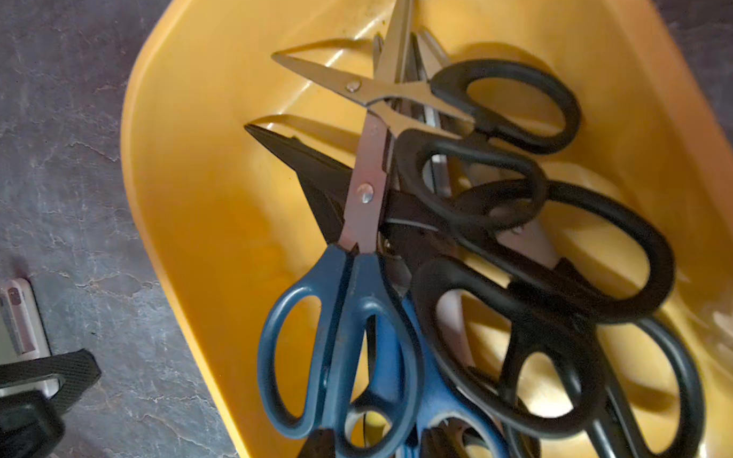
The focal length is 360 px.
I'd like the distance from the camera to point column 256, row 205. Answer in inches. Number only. 7.3
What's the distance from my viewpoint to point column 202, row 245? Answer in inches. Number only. 6.2
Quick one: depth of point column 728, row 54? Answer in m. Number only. 0.112
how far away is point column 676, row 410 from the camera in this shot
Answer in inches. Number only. 4.9
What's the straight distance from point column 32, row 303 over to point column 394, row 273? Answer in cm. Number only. 36.9
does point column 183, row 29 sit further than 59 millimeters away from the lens yes
